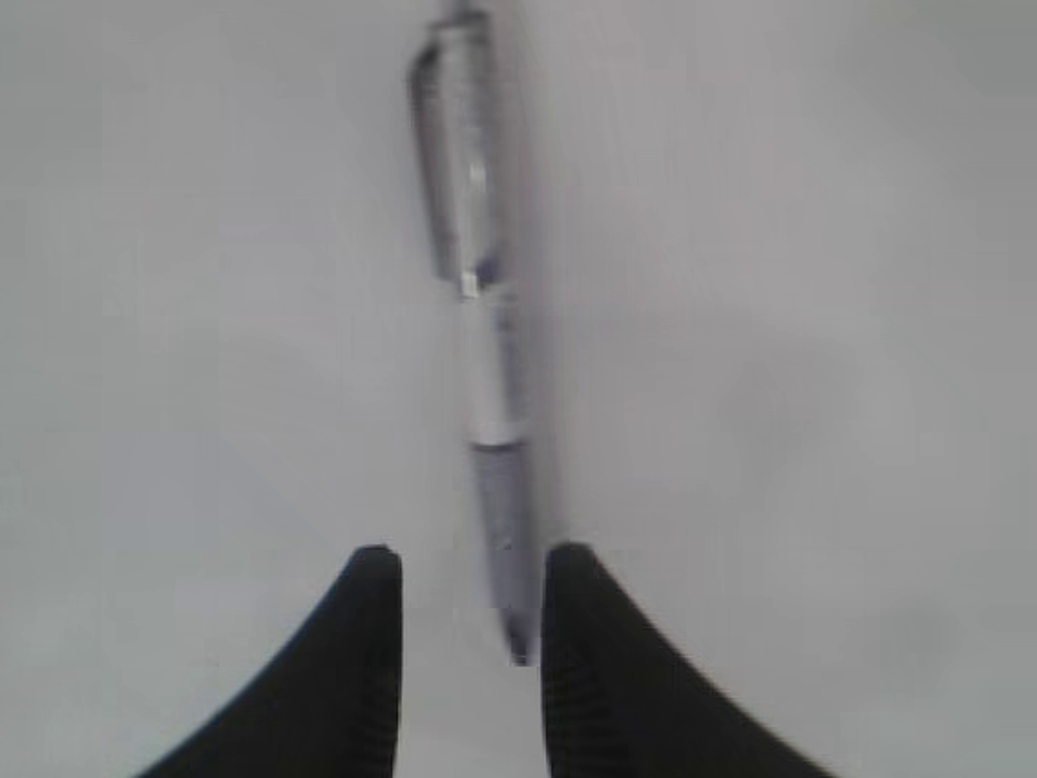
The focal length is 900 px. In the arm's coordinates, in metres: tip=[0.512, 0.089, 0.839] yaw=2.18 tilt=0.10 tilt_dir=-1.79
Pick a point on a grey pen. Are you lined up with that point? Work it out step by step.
Grey pen: at (455, 75)
Where the gripper would land: (489, 440)
Offset right in the image ≈ -0.008 m
Offset up in the image ≈ 0.070 m
Image right, in the arm's axes = (cos(yaw), sin(yaw)) = (cos(2.18), sin(2.18)) = (-0.572, 0.820)
Image up, in the arm's axes = (-sin(yaw), cos(yaw)) = (-0.820, -0.572)
Move = offset right × image right + offset up × image up = -0.008 × (-0.572, 0.820) + 0.070 × (-0.820, -0.572) = (-0.053, -0.047) m
New position = tip + move = (0.512, 0.089) + (-0.053, -0.047) = (0.459, 0.042) m
Length of the move = √((-0.053)² + (-0.047)²) = 0.071 m
Lined up (within 0.02 m)? 0.071 ≥ 0.02, so no
